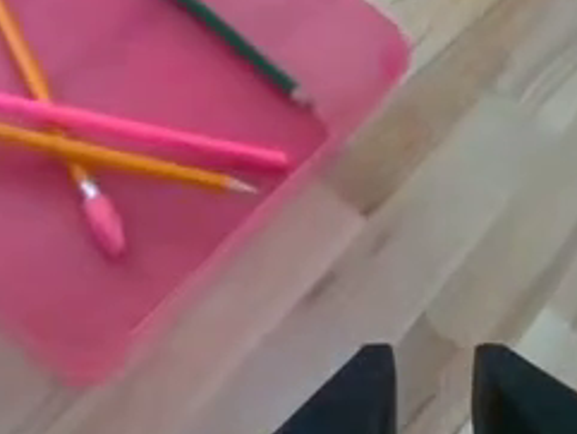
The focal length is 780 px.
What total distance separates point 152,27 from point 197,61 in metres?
0.026

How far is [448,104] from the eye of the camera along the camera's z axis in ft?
1.312

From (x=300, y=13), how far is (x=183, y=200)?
126 millimetres

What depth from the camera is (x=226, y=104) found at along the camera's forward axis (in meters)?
0.364

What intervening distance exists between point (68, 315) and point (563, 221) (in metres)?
0.240

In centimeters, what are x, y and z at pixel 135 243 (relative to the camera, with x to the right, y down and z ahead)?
(-6.1, 1.1, 32.3)

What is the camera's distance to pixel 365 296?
1.108ft

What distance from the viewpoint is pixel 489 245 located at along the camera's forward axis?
0.366 meters

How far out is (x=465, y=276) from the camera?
1.164 ft

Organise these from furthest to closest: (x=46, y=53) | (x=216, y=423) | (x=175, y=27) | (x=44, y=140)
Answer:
(x=175, y=27), (x=46, y=53), (x=44, y=140), (x=216, y=423)

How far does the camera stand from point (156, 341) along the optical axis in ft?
1.007

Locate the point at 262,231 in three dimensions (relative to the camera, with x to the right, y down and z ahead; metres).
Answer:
(-0.010, 0.007, 0.340)

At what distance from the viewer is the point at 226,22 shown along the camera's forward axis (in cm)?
38.1

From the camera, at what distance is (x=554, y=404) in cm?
8.2

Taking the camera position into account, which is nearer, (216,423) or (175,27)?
(216,423)

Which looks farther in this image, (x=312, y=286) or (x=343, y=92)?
(x=343, y=92)

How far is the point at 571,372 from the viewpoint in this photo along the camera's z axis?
34.5 cm

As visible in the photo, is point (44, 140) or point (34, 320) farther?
point (44, 140)

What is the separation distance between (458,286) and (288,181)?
3.60 inches

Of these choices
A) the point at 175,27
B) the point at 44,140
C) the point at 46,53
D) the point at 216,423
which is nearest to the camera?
the point at 216,423

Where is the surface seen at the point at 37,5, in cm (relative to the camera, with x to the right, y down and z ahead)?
(-11.0, -9.3, 36.2)

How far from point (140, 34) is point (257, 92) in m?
0.059

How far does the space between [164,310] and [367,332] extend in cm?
8.5
